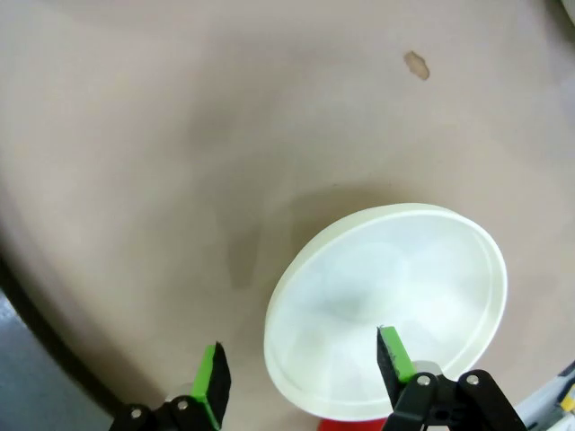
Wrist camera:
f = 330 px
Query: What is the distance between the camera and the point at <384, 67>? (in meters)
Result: 0.132 meters
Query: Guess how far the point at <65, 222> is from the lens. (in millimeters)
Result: 133 millimeters
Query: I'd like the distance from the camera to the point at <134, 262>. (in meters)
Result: 0.147 meters
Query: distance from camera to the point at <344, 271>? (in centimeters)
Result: 15.5 centimeters
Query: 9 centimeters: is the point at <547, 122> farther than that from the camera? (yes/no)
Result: yes
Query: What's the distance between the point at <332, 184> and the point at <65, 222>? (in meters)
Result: 0.130 meters
